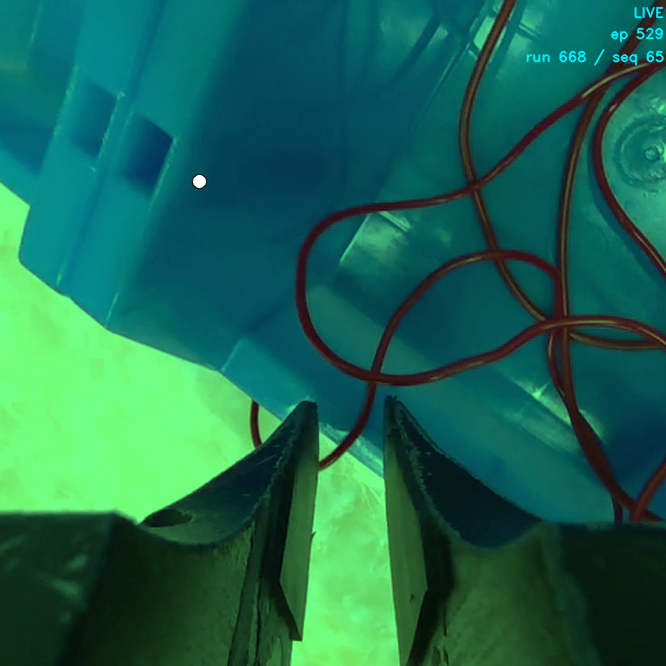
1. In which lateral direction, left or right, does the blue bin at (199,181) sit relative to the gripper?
Left.
